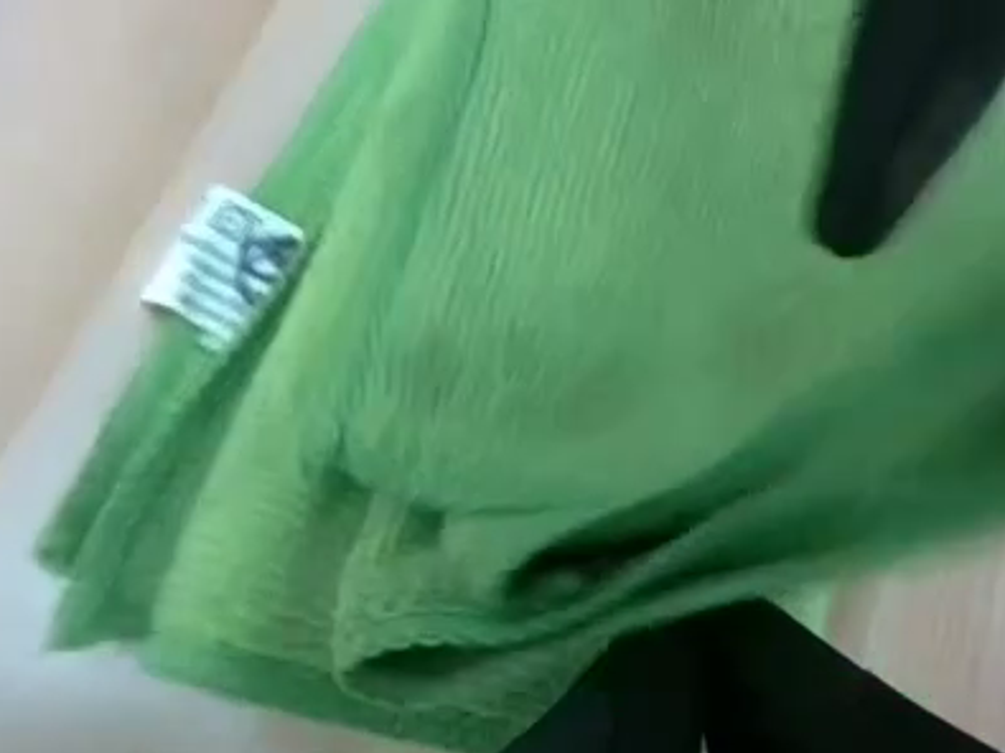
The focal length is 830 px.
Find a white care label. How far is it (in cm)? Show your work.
Position in the image: (227, 265)
Endpoints: (187, 320), (264, 209)
Size in the image = sqrt((264 - 187)^2 + (320 - 209)^2) = 135 px
Real size ≈ 2.0 cm
Distance from the camera = focal length * real size / size in the image = 830 * 2.0 / 135 = 12.3 cm
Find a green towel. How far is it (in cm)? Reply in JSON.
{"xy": [576, 418], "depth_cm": 11.8}
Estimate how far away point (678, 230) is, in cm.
13.2
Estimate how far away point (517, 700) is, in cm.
10.7
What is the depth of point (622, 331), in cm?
12.5
